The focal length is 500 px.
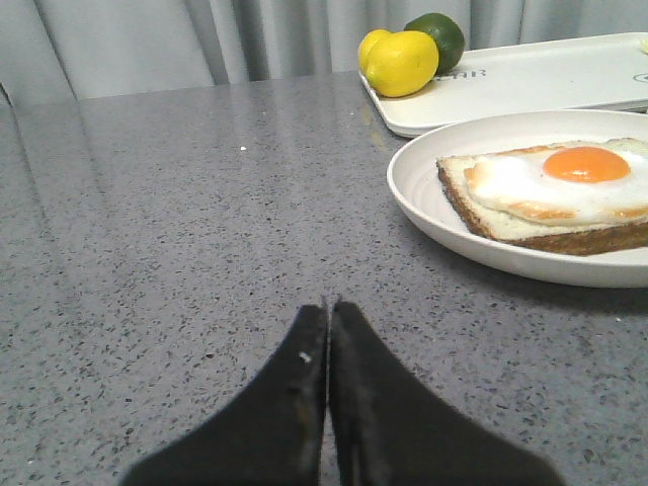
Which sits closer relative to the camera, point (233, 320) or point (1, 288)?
point (233, 320)

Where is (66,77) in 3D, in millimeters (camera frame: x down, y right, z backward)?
(-182, -328, -635)

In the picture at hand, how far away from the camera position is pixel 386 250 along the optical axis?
264 mm

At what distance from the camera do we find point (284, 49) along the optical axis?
0.649m

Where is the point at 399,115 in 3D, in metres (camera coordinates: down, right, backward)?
(-0.097, 0.069, -0.459)

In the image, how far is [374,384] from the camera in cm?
7.8

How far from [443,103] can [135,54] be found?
0.388m

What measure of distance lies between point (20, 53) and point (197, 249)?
48.6cm

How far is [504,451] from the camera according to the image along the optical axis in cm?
6.0

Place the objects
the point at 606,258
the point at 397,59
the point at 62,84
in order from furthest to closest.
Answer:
the point at 62,84 > the point at 397,59 > the point at 606,258

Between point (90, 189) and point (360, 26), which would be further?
point (360, 26)

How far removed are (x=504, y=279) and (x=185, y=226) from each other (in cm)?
19.3

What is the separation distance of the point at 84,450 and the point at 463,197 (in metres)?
0.206

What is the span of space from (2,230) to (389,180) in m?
0.267

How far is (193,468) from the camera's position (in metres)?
0.057

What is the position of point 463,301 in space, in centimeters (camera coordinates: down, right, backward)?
(3.6, 6.1, -22.1)

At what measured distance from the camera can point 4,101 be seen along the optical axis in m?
0.639

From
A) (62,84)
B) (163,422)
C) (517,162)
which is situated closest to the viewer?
(163,422)

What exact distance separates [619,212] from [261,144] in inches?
11.40

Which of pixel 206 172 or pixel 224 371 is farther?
pixel 206 172

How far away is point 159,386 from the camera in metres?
0.197

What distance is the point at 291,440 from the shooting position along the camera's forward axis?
6.4 centimetres

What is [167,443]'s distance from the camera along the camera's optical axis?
0.565 ft
